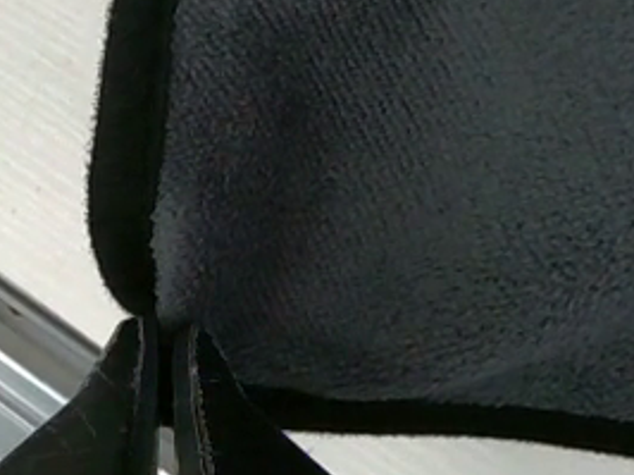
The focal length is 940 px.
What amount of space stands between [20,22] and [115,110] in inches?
1.24

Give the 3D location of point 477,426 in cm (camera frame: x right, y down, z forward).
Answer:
(3.5, 4.2, 21.9)

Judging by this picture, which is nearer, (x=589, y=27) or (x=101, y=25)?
(x=589, y=27)

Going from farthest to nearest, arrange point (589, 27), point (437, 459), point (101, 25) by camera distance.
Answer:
point (437, 459) > point (101, 25) > point (589, 27)

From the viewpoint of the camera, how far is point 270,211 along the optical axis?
0.209 metres

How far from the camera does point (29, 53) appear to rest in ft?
0.707

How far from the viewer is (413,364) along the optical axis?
0.698 ft

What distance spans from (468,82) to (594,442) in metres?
0.083

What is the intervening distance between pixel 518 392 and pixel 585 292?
28 mm

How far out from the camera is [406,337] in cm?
21.1

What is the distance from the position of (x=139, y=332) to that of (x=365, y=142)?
0.291 feet

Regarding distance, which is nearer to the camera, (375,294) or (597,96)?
(597,96)

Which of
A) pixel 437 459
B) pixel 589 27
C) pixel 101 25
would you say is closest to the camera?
pixel 589 27

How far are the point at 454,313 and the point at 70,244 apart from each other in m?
0.098

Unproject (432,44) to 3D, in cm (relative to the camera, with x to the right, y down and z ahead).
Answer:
(2.3, -3.9, 19.5)

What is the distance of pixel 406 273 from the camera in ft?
0.687

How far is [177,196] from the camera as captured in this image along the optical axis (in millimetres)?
211

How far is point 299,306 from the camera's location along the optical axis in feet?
0.701

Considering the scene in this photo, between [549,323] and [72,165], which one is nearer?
[549,323]

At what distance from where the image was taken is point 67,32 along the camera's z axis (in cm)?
20.9

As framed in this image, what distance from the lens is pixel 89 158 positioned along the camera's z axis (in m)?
0.219

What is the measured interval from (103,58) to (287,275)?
0.212 ft

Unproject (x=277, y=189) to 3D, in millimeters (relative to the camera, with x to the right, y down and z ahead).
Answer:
(-9, -11, 208)
